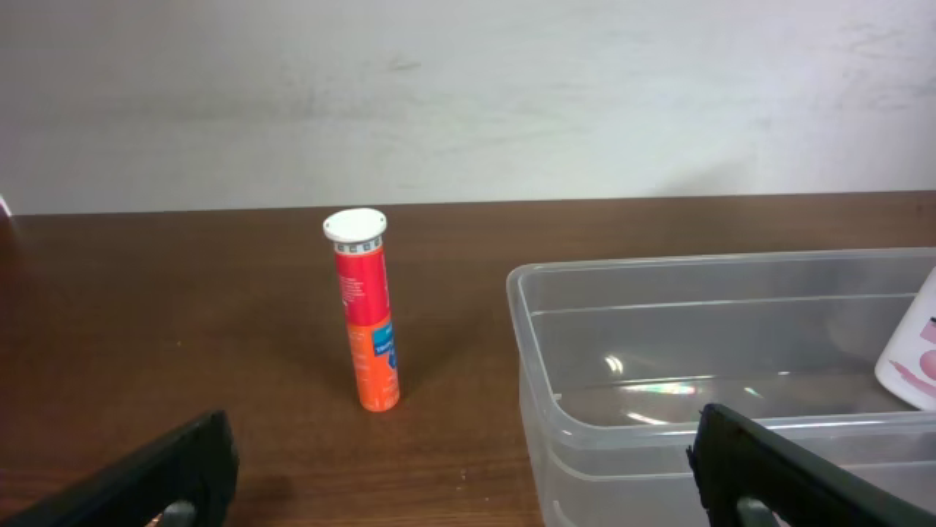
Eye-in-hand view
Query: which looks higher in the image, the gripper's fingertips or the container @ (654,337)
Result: the container @ (654,337)
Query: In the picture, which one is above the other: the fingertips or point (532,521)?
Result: the fingertips
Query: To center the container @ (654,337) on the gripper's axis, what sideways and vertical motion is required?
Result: 0.127 metres to the right / 0.114 metres down
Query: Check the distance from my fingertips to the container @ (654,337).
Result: approximately 0.262 metres
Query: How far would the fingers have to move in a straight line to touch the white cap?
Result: approximately 0.187 metres
